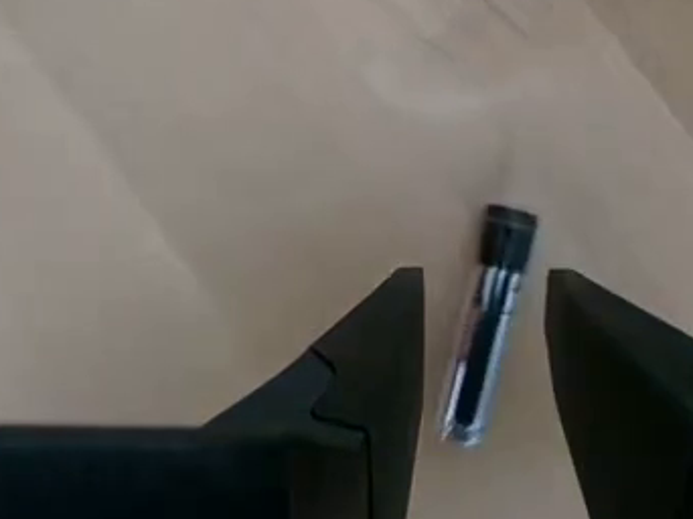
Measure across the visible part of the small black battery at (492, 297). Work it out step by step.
True size ~ 4.3 cm
Opposite edges: (461, 442), (513, 207)
Apparent size = sqrt((513 - 461)**2 + (442 - 207)**2) = 241 px
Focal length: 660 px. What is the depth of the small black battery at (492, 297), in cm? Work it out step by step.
Depth = focal length * true size / apparent size = 660 * 4.3 / 241 = 11.8 cm
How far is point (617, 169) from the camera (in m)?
0.127
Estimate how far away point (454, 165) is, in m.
0.123
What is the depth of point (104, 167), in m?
0.115
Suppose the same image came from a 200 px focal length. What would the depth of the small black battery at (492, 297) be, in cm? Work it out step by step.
Depth = focal length * true size / apparent size = 200 * 4.3 / 241 = 3.6 cm
